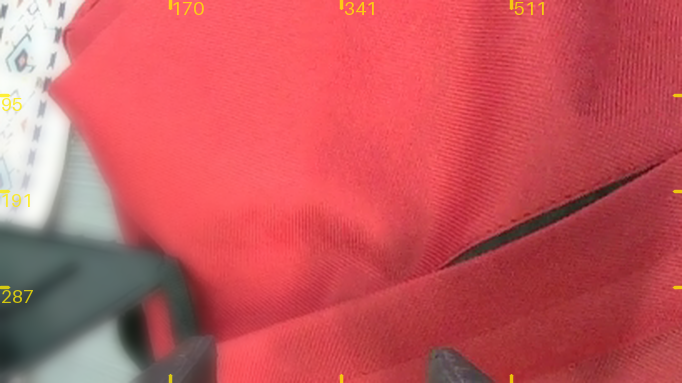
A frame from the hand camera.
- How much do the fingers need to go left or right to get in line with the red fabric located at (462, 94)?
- right: 4.1 cm
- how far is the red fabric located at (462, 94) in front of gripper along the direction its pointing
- 8.2 cm
